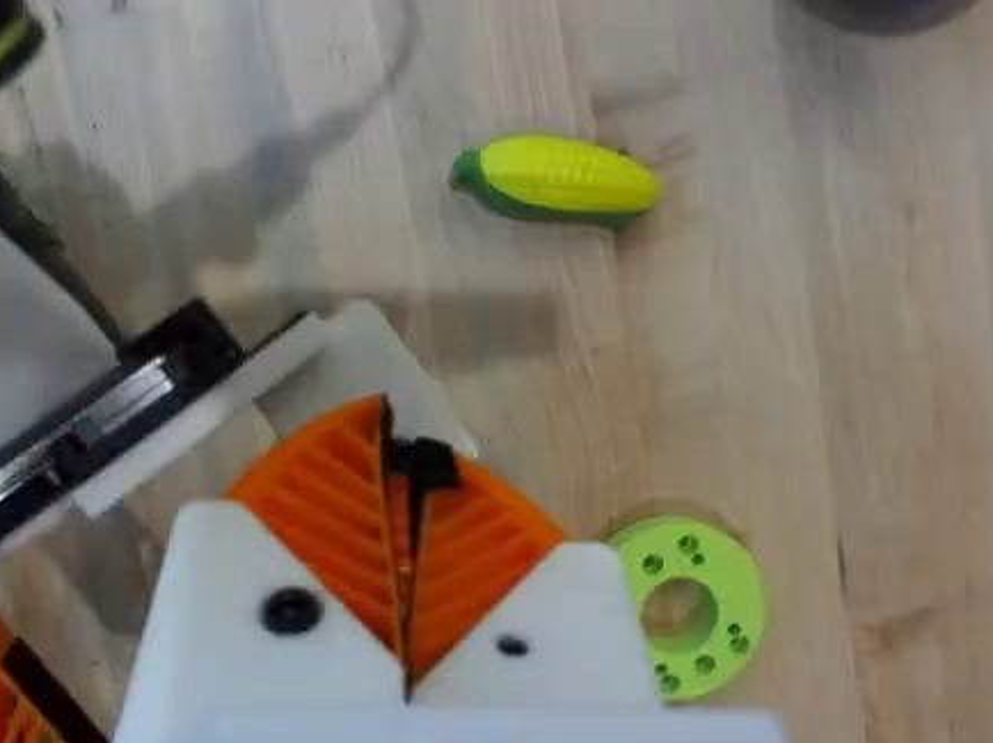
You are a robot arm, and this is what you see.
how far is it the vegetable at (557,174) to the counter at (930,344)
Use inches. My estimate is 8 in.
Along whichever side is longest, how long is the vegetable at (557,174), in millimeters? I'd put the vegetable at (557,174) at 93 mm.
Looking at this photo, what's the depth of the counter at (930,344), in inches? Its depth is about 16 in.
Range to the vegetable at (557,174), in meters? About 0.36 m.
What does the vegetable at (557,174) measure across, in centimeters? Just about 4 cm.
